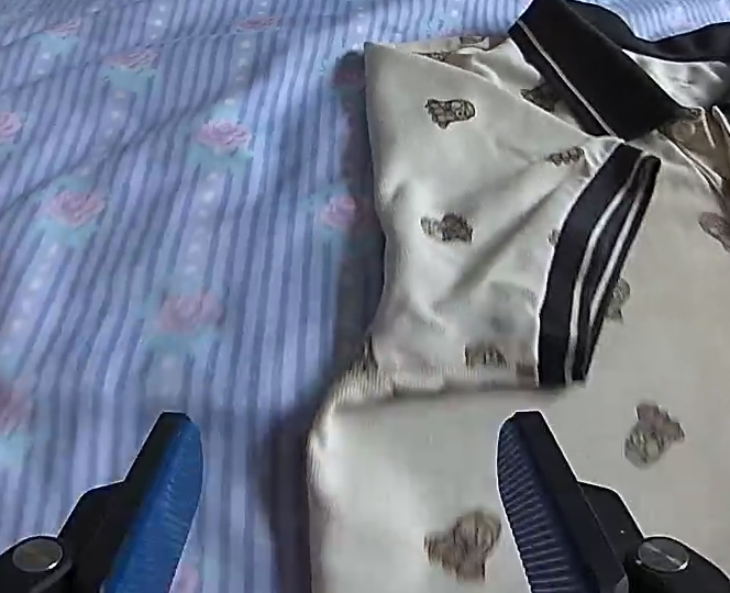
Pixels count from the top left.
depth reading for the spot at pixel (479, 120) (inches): 10.7
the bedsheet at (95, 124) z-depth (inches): 10.3
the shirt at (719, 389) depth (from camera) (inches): 8.0
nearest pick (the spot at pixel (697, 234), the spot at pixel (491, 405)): spot at pixel (491, 405)
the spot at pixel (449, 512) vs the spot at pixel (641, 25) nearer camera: spot at pixel (449, 512)
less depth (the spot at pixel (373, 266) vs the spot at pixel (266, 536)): spot at pixel (266, 536)
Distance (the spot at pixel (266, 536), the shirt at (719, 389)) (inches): 6.0
